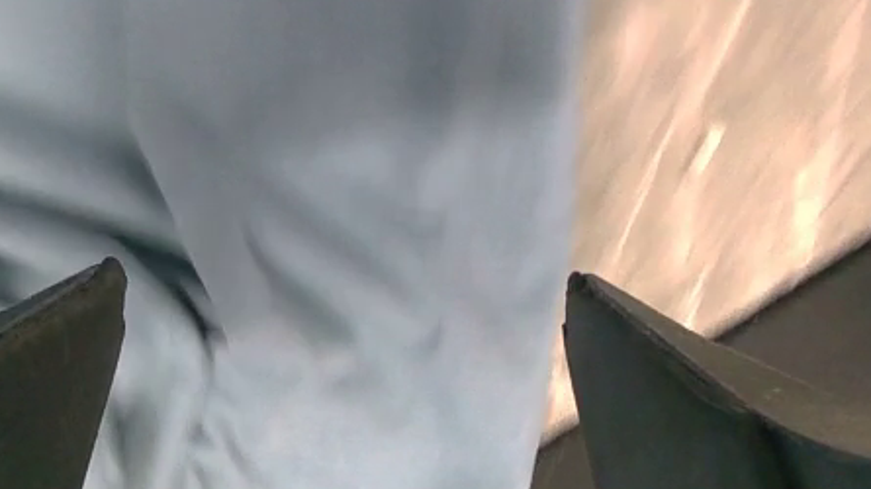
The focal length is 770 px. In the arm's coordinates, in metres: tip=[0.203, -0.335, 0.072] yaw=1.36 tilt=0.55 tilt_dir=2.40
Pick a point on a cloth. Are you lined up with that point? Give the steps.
Cloth: at (208, 2)
Where the gripper would land: (286, 179)
Gap right in the image ≈ -0.017 m
Gap up in the image ≈ 0.045 m
Image right, in the arm's axes = (cos(yaw), sin(yaw)) = (cos(1.36), sin(1.36)) = (0.209, 0.978)
Image up, in the arm's axes = (-sin(yaw), cos(yaw)) = (-0.978, 0.209)
Move = gap right × image right + gap up × image up = -0.017 × (0.209, 0.978) + 0.045 × (-0.978, 0.209) = (-0.048, -0.007) m
New position = tip + move = (0.203, -0.335) + (-0.048, -0.007) = (0.155, -0.342) m
Distance to move = √((-0.048)² + (-0.007)²) = 0.049 m
Lined up (within 0.02 m)? 0.049 ≥ 0.02, so no
